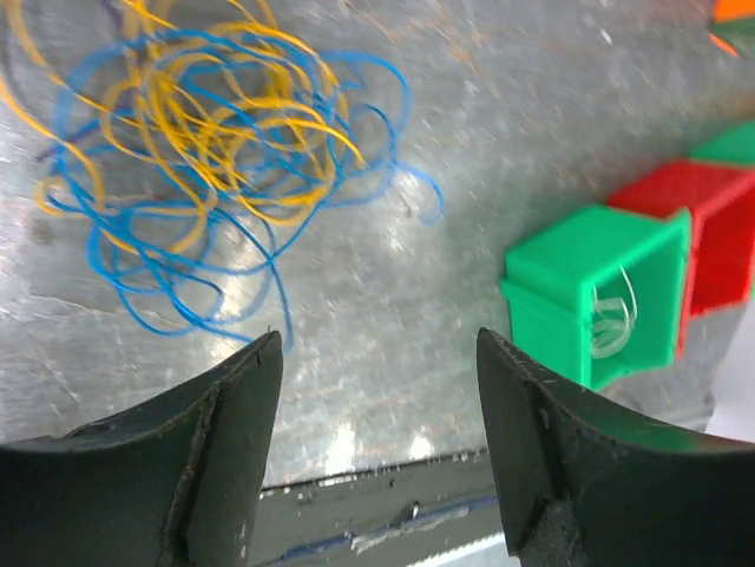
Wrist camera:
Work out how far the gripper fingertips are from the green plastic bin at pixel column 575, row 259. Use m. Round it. 0.21 m.
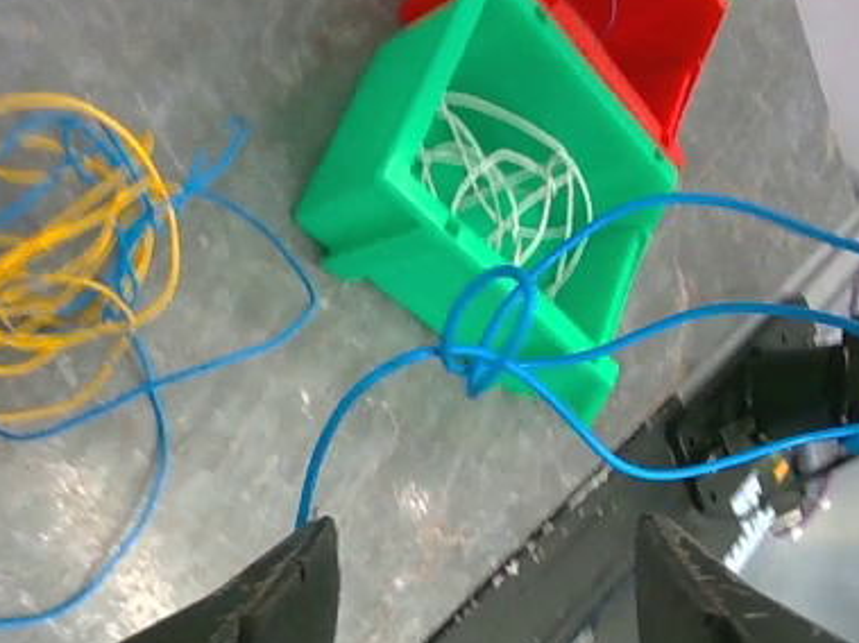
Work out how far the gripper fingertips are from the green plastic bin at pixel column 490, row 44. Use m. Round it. 0.29 m.
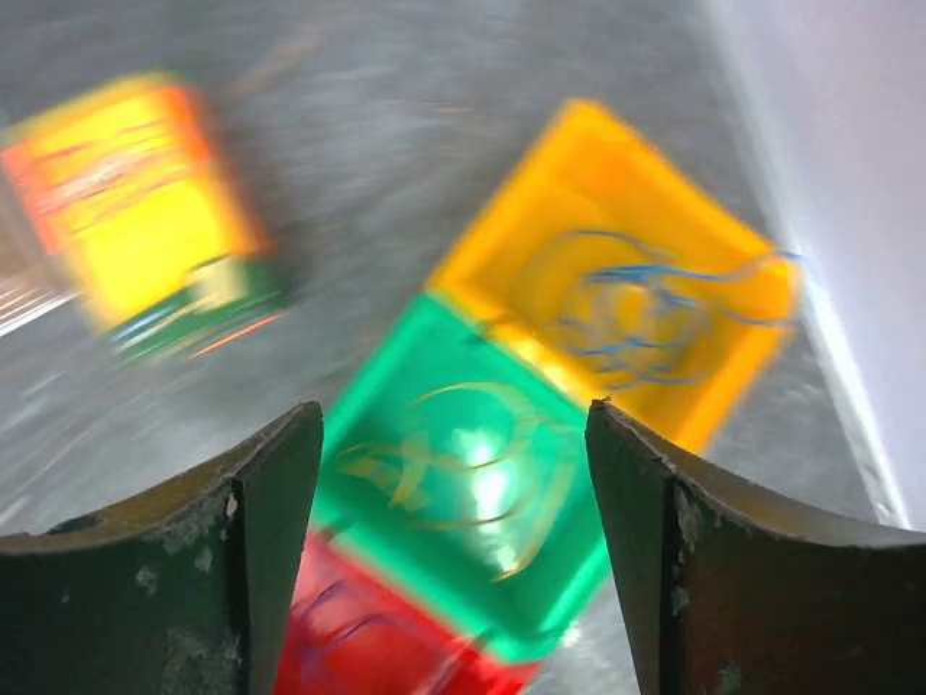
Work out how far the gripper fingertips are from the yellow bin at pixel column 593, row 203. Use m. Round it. 0.23 m.
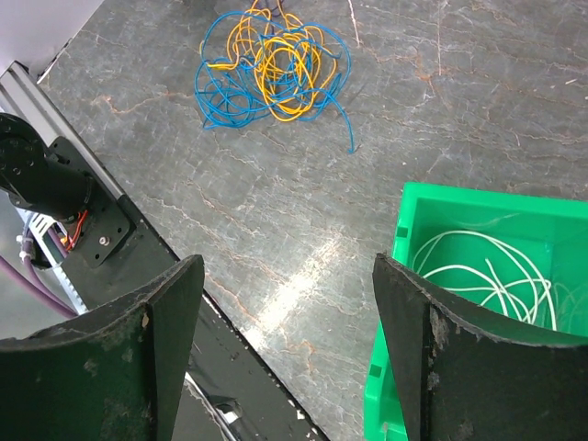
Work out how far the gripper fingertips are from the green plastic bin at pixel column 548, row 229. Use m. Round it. 0.19 m.
